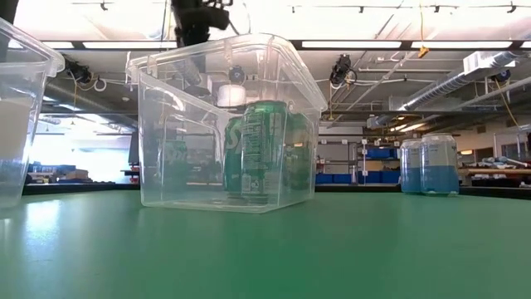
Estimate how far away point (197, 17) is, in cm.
47.7
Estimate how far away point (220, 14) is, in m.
0.56
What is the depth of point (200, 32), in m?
0.54
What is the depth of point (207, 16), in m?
0.48
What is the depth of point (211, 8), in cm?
55.0
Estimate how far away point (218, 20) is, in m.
0.56
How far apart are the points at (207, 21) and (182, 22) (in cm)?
4.3
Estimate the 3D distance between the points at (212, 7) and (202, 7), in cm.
2.3
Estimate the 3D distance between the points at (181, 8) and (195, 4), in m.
0.03
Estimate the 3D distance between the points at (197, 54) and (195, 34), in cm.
4.0
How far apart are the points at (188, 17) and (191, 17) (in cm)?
0.5
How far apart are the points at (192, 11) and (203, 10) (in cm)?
2.0
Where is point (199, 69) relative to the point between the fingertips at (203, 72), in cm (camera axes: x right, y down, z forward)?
-0.6, -0.4, -1.0
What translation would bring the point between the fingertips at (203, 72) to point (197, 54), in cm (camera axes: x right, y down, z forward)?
-0.7, -3.1, -2.3
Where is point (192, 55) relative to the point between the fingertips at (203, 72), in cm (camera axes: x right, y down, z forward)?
-1.8, -2.8, -2.8
